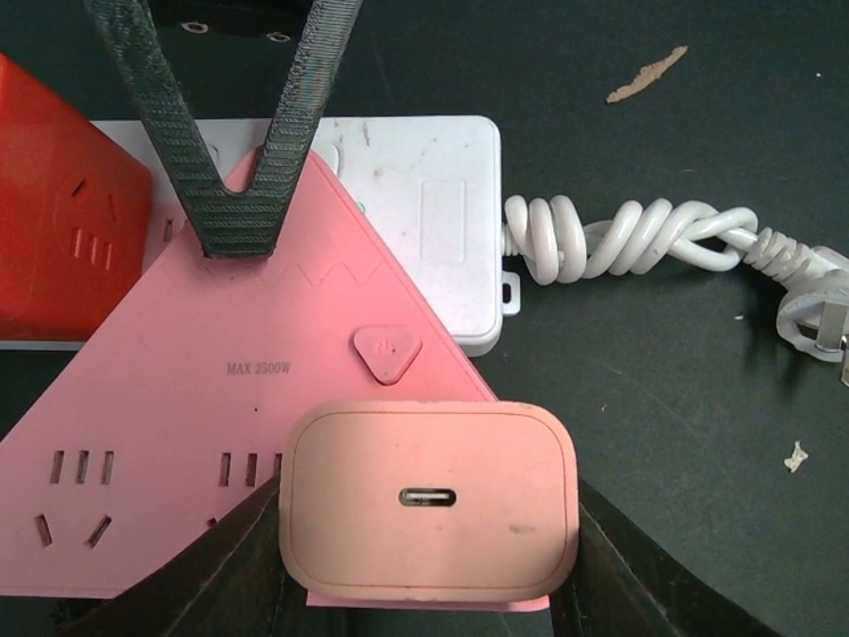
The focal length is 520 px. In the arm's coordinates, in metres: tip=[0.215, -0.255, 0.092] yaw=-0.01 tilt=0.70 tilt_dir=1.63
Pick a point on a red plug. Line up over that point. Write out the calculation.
Red plug: at (74, 193)
Where the gripper would land: (428, 502)
Offset right in the picture ≈ -0.094 m
Offset up in the picture ≈ 0.073 m
Picture right, in the arm's axes = (cos(yaw), sin(yaw)) = (cos(-0.01), sin(-0.01)) = (1.000, -0.010)
Picture up, in the arm's axes = (-sin(yaw), cos(yaw)) = (0.010, 1.000)
Move = offset right · picture right + offset up · picture up = -0.094 · (1.000, -0.010) + 0.073 · (0.010, 1.000) = (-0.093, 0.074) m
Goal = tip + move = (0.215, -0.255) + (-0.093, 0.074) = (0.122, -0.181) m
Distance to move = √((-0.093)² + 0.074²) = 0.119 m
Lined up before moving (within 0.02 m)? 0.119 ≥ 0.02, so no
